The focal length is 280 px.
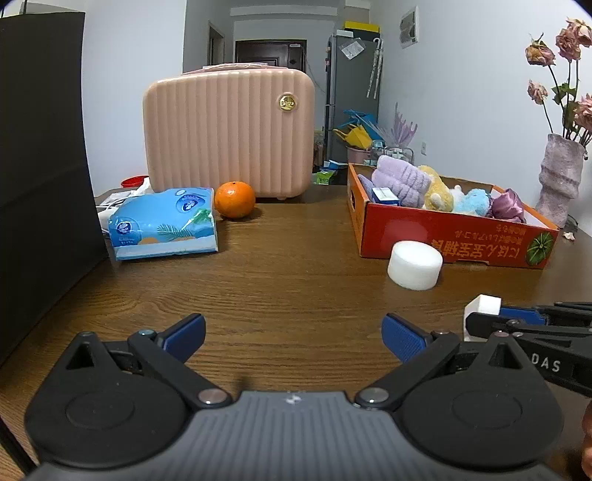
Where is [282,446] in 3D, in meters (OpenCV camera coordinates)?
(-0.002, 0.038, 0.043)

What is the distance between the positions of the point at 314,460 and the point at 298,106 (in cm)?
45.0

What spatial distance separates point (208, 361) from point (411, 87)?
7.658 ft

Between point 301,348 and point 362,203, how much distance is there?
0.596 feet

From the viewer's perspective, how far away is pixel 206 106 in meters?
0.393

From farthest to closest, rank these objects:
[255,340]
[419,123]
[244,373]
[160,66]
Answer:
[160,66], [419,123], [255,340], [244,373]

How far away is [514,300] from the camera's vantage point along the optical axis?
248 millimetres

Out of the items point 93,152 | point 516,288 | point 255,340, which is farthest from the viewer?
point 93,152

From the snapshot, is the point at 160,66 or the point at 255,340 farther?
the point at 160,66

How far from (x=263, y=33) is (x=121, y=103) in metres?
2.754

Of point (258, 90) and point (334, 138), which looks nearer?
point (258, 90)

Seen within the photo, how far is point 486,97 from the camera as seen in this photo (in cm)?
95.1

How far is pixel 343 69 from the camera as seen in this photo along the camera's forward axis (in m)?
2.461

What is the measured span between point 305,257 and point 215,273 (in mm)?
105

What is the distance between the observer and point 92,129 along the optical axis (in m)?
2.195

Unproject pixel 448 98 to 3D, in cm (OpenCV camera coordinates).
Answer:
(92.9, -90.0, 129.9)

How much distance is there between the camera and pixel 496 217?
0.386 meters

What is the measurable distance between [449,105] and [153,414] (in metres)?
1.820

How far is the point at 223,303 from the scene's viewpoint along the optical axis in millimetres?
248

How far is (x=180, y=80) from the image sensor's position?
0.367m

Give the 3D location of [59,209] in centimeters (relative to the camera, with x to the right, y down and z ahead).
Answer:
(-25.3, -4.1, 21.5)

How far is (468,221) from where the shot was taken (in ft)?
0.936
